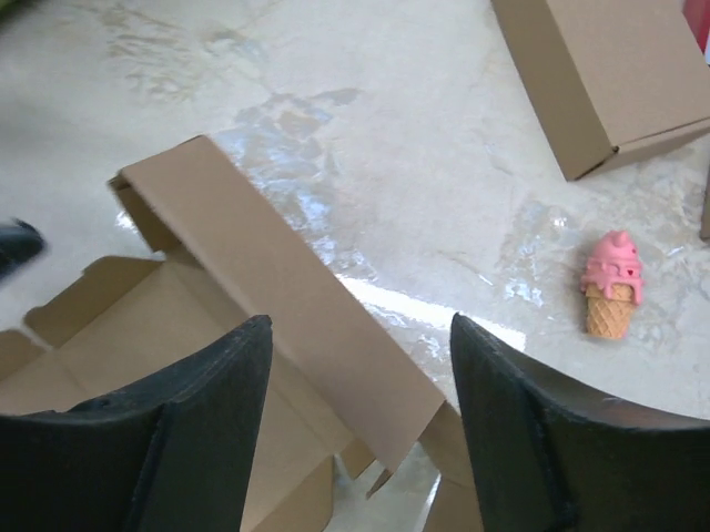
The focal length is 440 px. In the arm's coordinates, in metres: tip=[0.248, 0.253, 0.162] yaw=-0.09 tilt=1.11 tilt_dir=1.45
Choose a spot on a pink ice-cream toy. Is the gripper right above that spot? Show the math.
Pink ice-cream toy: at (612, 283)
Going straight down, the gripper lands at: (355, 337)
Error right in the picture ≈ 0.168 m
Error up in the picture ≈ 0.041 m
Picture right, in the arm's axes = (cos(yaw), sin(yaw)) = (cos(-0.09), sin(-0.09)) = (0.996, -0.090)
Picture up, in the arm's axes = (-sin(yaw), cos(yaw)) = (0.090, 0.996)
Move = error right · picture right + error up · picture up = 0.168 · (0.996, -0.090) + 0.041 · (0.090, 0.996) = (0.171, 0.026) m
Target = tip + move = (0.248, 0.253) + (0.171, 0.026) = (0.419, 0.279) m
Distance to move = √(0.171² + 0.026²) = 0.173 m
Lined up (within 0.02 m)? 0.173 ≥ 0.02, so no
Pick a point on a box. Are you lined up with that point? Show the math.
Box: at (615, 74)
Going straight down, the gripper lands at: (355, 337)
Error right in the picture ≈ 0.174 m
Error up in the picture ≈ 0.177 m
Picture right, in the arm's axes = (cos(yaw), sin(yaw)) = (cos(-0.09), sin(-0.09)) = (0.996, -0.090)
Picture up, in the arm's axes = (-sin(yaw), cos(yaw)) = (0.090, 0.996)
Move = error right · picture right + error up · picture up = 0.174 · (0.996, -0.090) + 0.177 · (0.090, 0.996) = (0.189, 0.161) m
Target = tip + move = (0.248, 0.253) + (0.189, 0.161) = (0.437, 0.414) m
Distance to move = √(0.189² + 0.161²) = 0.248 m
Lined up (within 0.02 m)? 0.248 ≥ 0.02, so no
